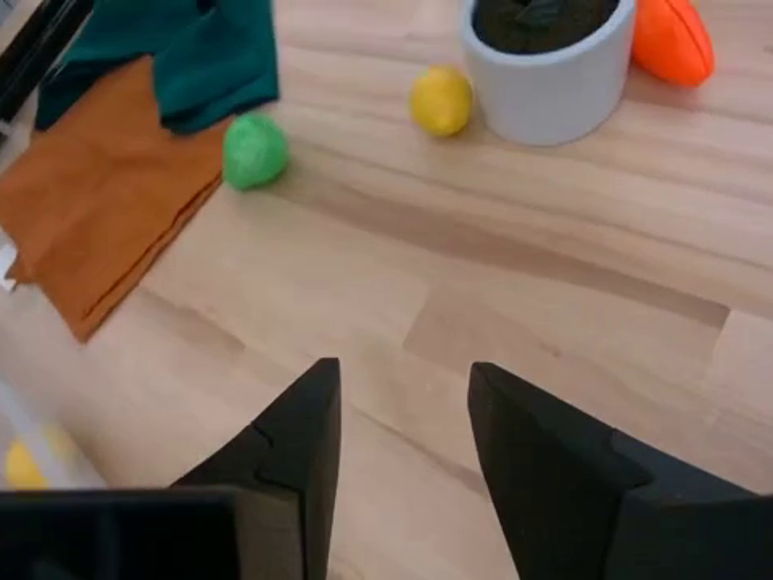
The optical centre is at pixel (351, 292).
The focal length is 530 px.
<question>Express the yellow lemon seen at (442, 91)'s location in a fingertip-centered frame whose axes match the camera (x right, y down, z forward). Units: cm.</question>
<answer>[5.3, -15.4, 23.7]</answer>
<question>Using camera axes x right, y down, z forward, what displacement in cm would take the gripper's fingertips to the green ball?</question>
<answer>[-7.8, -12.6, 28.3]</answer>
